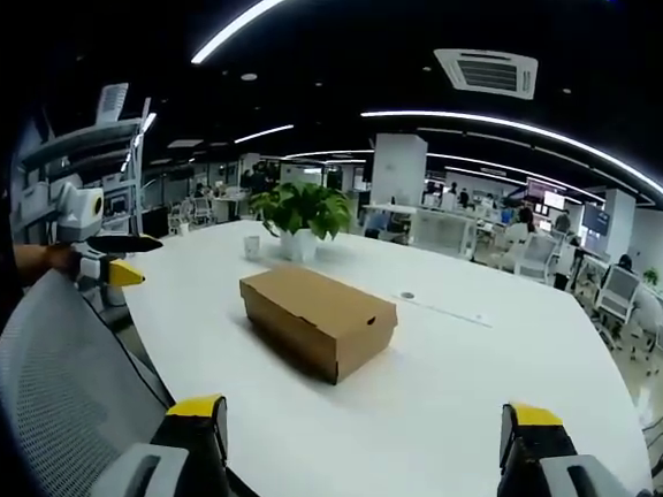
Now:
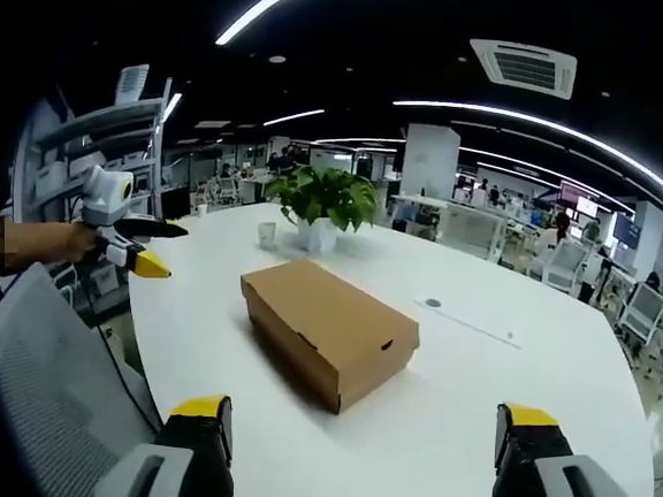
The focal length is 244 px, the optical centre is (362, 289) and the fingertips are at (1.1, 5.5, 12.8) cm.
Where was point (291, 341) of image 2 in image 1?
[291, 326]
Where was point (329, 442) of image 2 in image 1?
[329, 408]
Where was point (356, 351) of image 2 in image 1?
[347, 325]
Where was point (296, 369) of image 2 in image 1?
[295, 351]
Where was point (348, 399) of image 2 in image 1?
[343, 371]
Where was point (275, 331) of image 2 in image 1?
[275, 322]
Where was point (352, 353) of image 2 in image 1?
[345, 327]
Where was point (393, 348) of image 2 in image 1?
[376, 323]
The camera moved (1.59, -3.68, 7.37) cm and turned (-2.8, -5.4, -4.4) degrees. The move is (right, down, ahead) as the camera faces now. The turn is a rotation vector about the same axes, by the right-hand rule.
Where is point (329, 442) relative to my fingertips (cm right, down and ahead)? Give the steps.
In image 1: (329, 408)
Lens distortion: too large to triangulate
Estimated depth ≈ 25.3 cm
Right of the camera ≈ -3.9 cm
Down from the camera ≈ 18.7 cm
From the fingertips = (right, down, depth) - fingertips = (-3.9, 18.7, 25.3) - (1.1, 5.5, 12.8) = (-5.0, 13.2, 12.5) cm
Between the fingers? no
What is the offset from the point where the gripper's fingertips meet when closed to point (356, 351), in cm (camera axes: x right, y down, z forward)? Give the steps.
In image 1: (347, 325)
Lens distortion: small
Without the rotation = (347, 325) rotated by (2.8, 5.4, 4.4) degrees = (368, 312)
Parallax in y = 312 - 351 = -39 px
Pixels from centre = 312 - 289 = 23 px
Depth = (focal length · move down - pixels from centre · move ahead) / parallax = (244 · (-3.68) - 23 · 7.37) / (-39) = (-897.92 - 169.51) / (-39) = -1067.43 / (-39) = 27.4 cm
Right of the camera ≈ -0.7 cm
Down from the camera ≈ 7.2 cm
From the fingertips = (right, down, depth) - fingertips = (-0.7, 7.2, 27.4) - (1.1, 5.5, 12.8) = (-1.8, 1.7, 14.6) cm
Between the fingers? no
